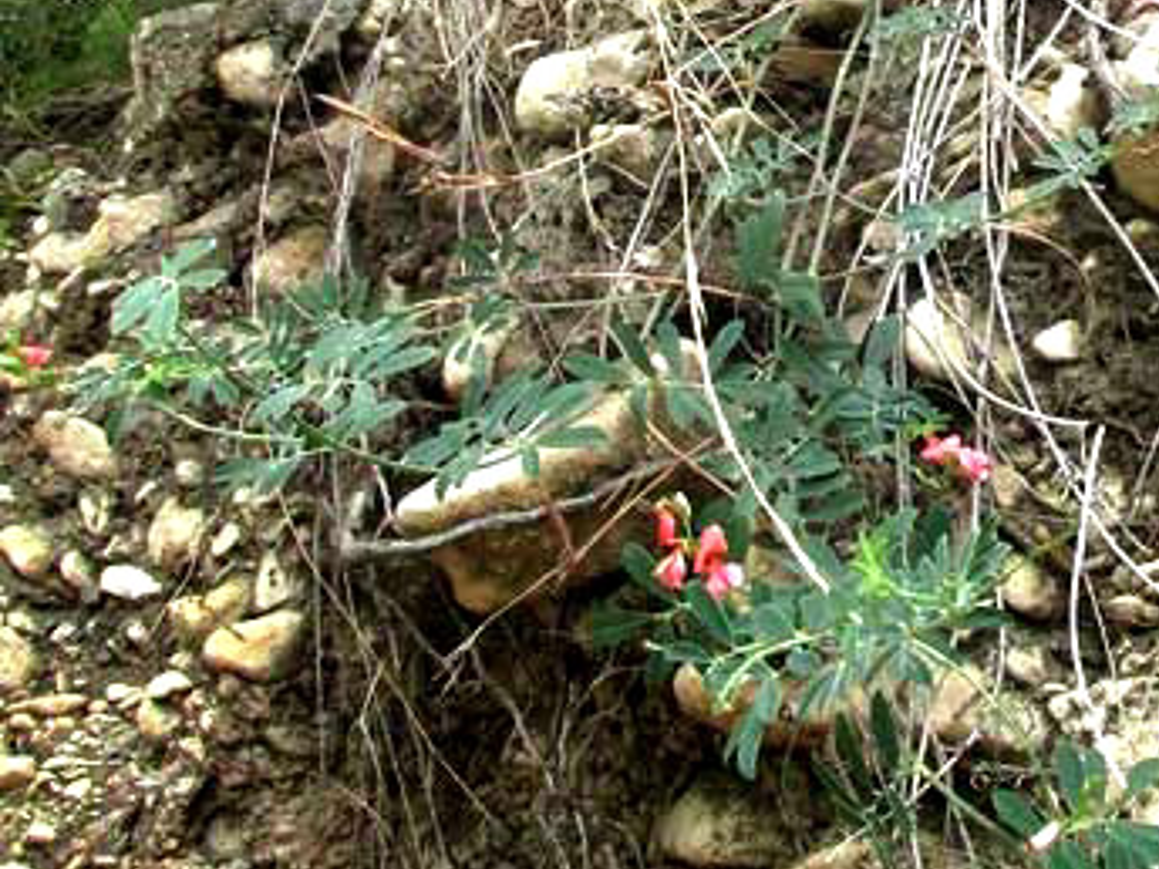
A string stretched from the small stone located at (719, 830) to the limestone rock located at (537, 490) would measure 0.6 ft.
